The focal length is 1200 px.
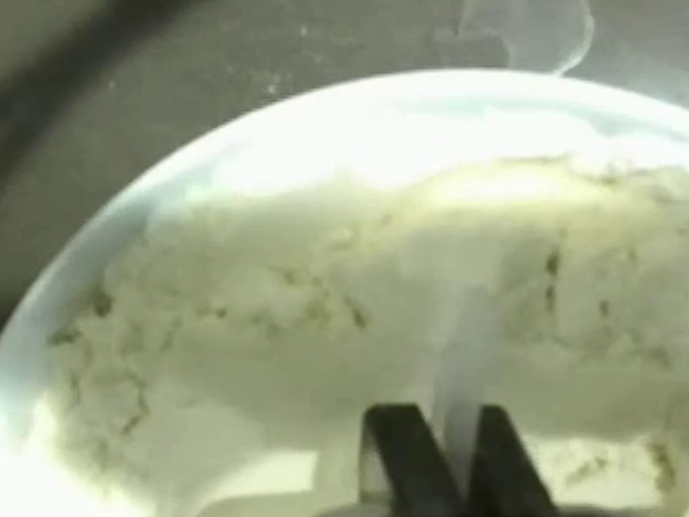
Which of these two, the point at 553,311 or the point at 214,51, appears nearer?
the point at 553,311

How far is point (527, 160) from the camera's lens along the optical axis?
0.182m

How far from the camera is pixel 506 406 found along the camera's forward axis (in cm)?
18.3

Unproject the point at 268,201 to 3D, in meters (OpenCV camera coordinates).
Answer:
(-0.012, -0.009, 0.185)

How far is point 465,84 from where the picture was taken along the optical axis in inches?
7.09

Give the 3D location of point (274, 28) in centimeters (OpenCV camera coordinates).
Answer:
(-1.5, -4.6, 24.9)

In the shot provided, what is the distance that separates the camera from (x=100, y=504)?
0.190m

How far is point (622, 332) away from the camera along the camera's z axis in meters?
0.181

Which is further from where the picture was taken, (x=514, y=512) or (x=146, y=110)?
(x=146, y=110)

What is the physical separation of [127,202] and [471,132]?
5.3 centimetres

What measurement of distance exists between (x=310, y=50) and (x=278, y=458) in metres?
0.095

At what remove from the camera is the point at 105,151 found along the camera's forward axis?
0.253 m

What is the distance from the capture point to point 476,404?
0.598 feet

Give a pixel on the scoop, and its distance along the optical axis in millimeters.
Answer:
[465,368], 183 millimeters

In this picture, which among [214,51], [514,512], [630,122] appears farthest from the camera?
[214,51]

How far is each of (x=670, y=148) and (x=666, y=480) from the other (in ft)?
0.161

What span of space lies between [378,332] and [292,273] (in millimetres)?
16

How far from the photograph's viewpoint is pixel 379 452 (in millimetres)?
159
